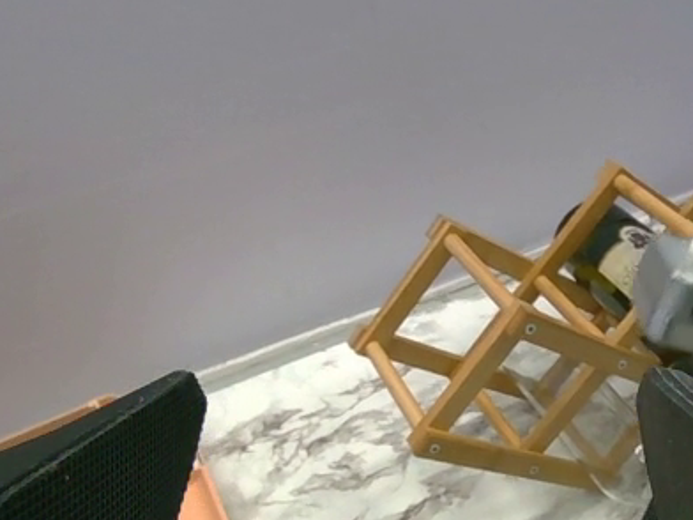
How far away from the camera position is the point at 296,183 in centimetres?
76.6

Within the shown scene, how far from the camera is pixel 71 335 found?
770mm

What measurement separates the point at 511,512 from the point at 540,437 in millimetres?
106

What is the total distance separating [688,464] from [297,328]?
756 mm

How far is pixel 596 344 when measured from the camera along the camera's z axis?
50.9 centimetres

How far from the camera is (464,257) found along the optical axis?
0.54m

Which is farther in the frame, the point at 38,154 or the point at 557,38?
the point at 557,38

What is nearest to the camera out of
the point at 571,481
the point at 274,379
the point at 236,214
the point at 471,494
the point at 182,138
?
the point at 571,481

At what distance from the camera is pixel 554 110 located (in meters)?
0.82

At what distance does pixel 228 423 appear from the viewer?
77.2 centimetres

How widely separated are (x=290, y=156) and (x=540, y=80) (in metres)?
0.28

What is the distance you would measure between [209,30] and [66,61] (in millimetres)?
113

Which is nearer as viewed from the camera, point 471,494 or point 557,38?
point 471,494

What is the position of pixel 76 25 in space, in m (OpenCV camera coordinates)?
(-0.205, -0.180, 0.631)

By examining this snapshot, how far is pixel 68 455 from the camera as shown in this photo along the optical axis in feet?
0.34

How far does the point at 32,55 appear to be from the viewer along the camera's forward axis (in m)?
0.63

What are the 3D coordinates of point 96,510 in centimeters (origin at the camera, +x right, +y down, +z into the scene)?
(-3.3, 3.4, 10.8)
